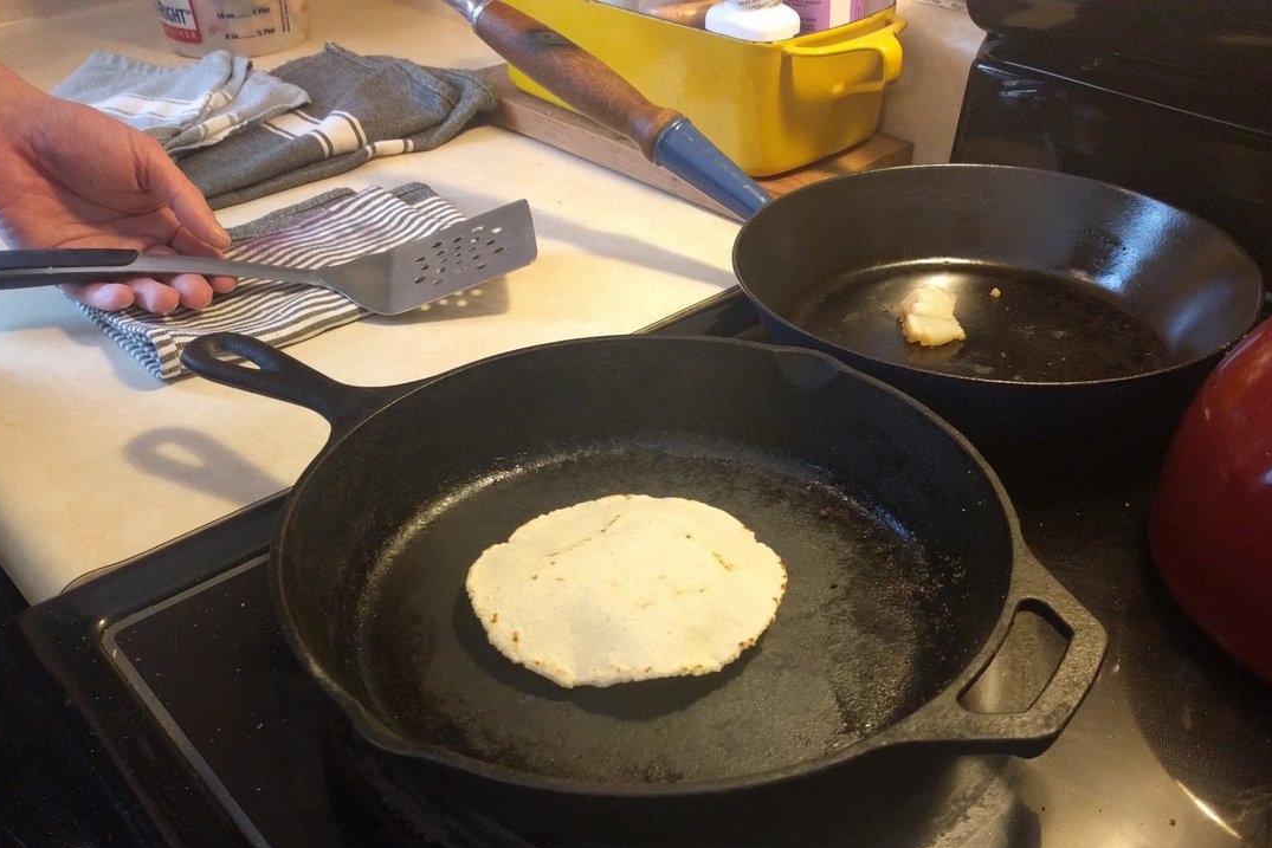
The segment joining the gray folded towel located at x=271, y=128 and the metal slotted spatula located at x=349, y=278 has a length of 237 mm.
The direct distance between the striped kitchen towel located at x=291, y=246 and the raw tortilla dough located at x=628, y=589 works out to 364 mm.
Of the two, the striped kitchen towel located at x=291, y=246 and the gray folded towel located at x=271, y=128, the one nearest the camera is the striped kitchen towel.
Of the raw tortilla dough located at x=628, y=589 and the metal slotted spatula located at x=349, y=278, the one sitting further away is the metal slotted spatula.
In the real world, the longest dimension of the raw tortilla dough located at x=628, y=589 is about 127 mm.
